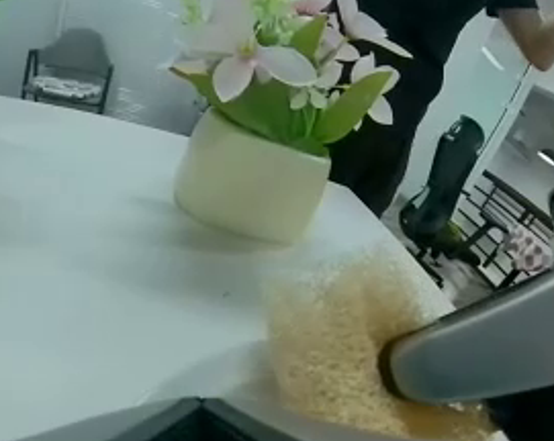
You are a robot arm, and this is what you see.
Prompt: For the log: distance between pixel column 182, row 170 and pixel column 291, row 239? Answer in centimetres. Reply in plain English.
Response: It's about 10.5 cm.

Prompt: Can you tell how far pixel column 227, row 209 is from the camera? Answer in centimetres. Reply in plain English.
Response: Its depth is about 22.5 cm.

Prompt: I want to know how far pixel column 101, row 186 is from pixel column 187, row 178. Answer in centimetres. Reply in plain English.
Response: They're about 6.7 cm apart.

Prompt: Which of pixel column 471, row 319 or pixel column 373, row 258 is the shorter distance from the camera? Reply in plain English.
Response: Pixel column 471, row 319, I think.

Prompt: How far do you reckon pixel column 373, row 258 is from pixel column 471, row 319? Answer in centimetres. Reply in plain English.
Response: approx 4.3 cm

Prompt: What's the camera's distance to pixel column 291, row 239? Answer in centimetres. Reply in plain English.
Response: I'd say 25.9 cm.

